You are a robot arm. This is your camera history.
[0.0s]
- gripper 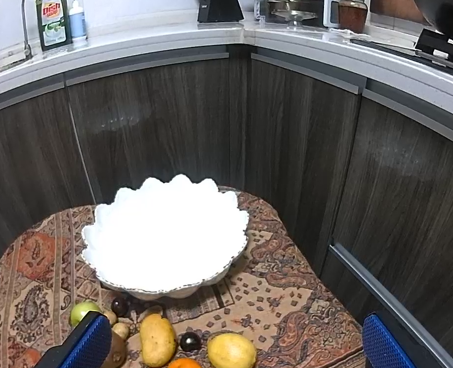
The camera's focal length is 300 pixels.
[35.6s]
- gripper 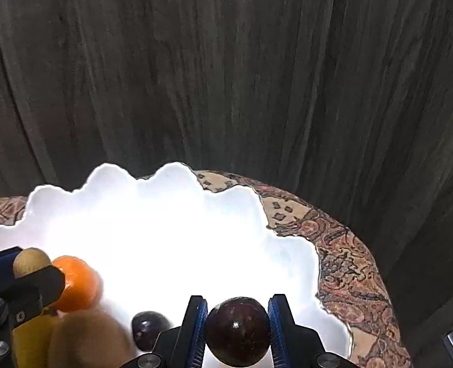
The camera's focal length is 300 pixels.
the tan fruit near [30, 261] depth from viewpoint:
12.5 cm
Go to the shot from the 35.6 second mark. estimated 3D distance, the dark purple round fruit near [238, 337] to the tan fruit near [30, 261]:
10.7 cm
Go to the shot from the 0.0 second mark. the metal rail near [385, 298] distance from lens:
49.8 cm
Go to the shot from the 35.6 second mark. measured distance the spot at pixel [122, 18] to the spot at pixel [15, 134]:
21.5 cm
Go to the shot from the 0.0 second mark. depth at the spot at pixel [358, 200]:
51.8 cm
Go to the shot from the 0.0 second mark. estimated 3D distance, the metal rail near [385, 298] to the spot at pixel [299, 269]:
19.9 cm
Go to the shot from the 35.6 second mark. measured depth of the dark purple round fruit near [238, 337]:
9.5 cm
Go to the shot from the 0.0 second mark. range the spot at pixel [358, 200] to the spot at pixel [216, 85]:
45.0 cm
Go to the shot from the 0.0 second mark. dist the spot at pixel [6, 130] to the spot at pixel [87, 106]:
20.5 cm
